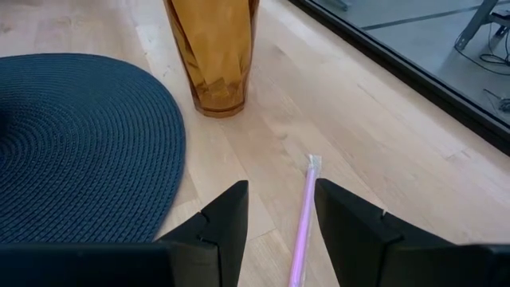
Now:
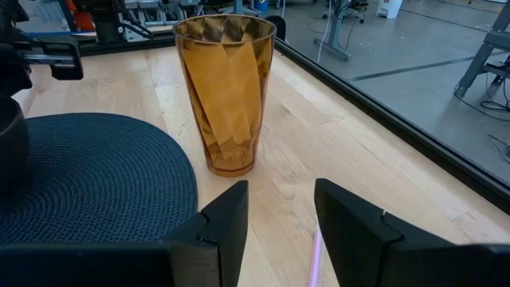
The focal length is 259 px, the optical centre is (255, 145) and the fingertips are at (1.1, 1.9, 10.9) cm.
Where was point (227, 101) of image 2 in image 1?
[215, 39]
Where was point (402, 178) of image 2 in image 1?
[398, 118]
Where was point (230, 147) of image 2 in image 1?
[219, 88]
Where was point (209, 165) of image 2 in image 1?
[197, 105]
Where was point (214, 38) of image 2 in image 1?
out of view
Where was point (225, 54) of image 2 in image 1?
out of view
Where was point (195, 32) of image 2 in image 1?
out of view
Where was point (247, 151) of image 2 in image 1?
[237, 92]
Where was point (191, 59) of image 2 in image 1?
out of view
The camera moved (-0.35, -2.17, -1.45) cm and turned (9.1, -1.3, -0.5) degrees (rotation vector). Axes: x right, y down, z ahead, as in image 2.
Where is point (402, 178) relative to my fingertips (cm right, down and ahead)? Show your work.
Same point in image 1: (398, 118)
Lens distortion: small
With the camera's turn undone = (398, 118) rotated by (-9.1, 1.3, 0.5) degrees = (405, 160)
Parallax in y = 160 - 178 = -18 px
Pixels from centre = 160 - 145 = 15 px
Depth = (focal length * move down - pixels from centre * move ahead) / parallax = (259 * (-2.17) - 15 * (-1.45)) / (-18) = (-562.03 - (-21.75)) / (-18) = -540.28 / (-18) = 30.0 cm
Right of the camera = (x - centre x) * depth / focal length = (402 - 255) * 30.0 / 259 = 17.0 cm
Down from the camera = (y - centre y) * depth / focal length = (178 - 145) * 30.0 / 259 = 3.8 cm
Offset = (right, down, depth) - fingertips = (17.0, 3.8, 30.0) - (1.1, 1.9, 10.9) = (15.9, 1.9, 19.1) cm
Between the fingers? no
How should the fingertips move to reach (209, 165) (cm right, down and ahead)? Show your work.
Same point in image 1: (197, 105)
Lens distortion: small
With the camera's turn undone = (197, 105) rotated by (-9.1, 1.3, 0.5) degrees = (204, 146)
Parallax in y = 146 - 165 = -19 px
Pixels from centre = 146 - 145 = 1 px
Depth = (focal length * move down - pixels from centre * move ahead) / parallax = (259 * (-2.17) - 1 * (-1.45)) / (-19) = (-562.03 - (-1.45)) / (-19) = -560.58 / (-19) = 29.5 cm
Right of the camera = (x - centre x) * depth / focal length = (209 - 255) * 29.5 / 259 = -5.2 cm
Down from the camera = (y - centre y) * depth / focal length = (165 - 145) * 29.5 / 259 = 2.3 cm
Offset = (right, down, depth) - fingertips = (-5.2, 2.3, 29.5) - (1.1, 1.9, 10.9) = (-6.3, 0.4, 18.6) cm
Between the fingers? no
